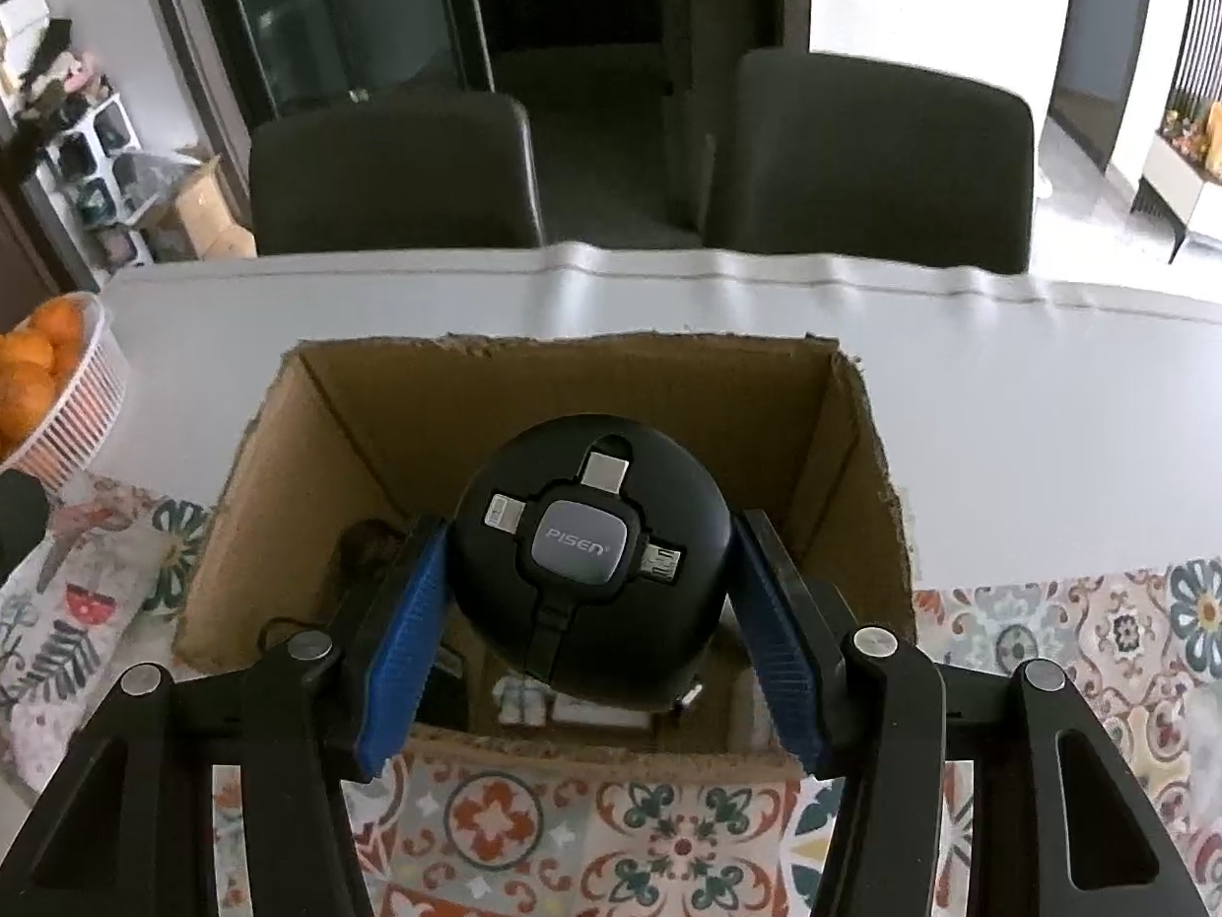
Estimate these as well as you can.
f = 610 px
gripper aperture needed for the grey button @ (577, 542)? -> 1.5 cm
The patterned tile-print cloth @ (549, 867) — depth? -> 21.3 cm
Can you tell how far the cardboard box @ (363, 427) is from the camera? -> 28.5 cm
